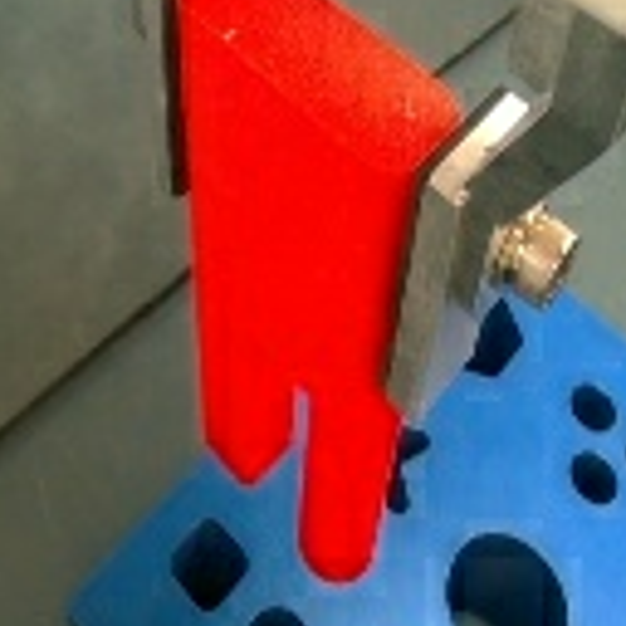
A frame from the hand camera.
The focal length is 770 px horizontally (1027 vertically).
Input: Tell me the distance from the viewpoint to the spot at pixel column 290, row 286.
Output: 13.9 centimeters
Input: I'd like the distance from the camera to the spot at pixel column 251, row 330.
Output: 15.6 centimeters
Input: Is the spot at pixel column 437, row 119 nearer to the point the photo was taken from than the spot at pixel column 154, row 359? Reply YES or NO.
Output: YES
Input: depth of the spot at pixel column 584, row 315
Output: 34.0 centimeters
Input: Is the spot at pixel column 418, row 198 more remote from the camera than the spot at pixel column 271, row 379? Reply YES or NO.
Output: NO
